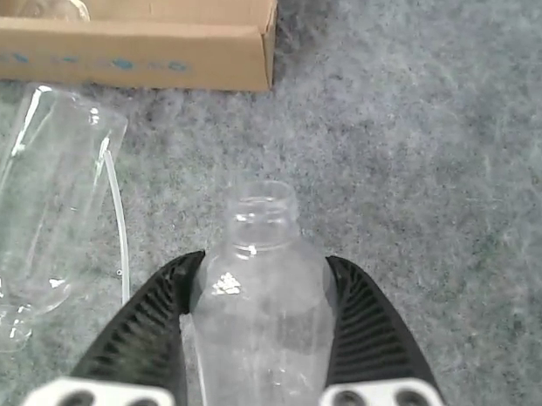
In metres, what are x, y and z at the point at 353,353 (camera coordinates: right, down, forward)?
(0.018, 0.034, 0.089)

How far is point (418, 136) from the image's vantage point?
18.3 cm

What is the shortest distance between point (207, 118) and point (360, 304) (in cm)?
12.2

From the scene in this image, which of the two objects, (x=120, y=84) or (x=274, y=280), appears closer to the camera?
(x=274, y=280)

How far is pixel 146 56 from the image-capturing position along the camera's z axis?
0.157 meters

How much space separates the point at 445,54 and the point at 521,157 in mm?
58

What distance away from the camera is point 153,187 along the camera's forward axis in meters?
0.193

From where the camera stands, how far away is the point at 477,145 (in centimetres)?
18.1

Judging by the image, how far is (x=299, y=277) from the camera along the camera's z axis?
0.126 meters

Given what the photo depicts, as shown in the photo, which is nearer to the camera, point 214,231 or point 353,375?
point 353,375

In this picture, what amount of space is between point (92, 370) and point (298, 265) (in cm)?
6.7

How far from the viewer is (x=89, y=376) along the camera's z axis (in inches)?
3.09

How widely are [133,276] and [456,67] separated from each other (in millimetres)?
181

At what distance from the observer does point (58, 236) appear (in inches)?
7.69

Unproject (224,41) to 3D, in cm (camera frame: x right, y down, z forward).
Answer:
(-1.6, -5.7, 13.9)

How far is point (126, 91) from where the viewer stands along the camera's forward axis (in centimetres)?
19.7

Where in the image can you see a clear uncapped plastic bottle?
(260, 328)

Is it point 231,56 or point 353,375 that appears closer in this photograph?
point 353,375
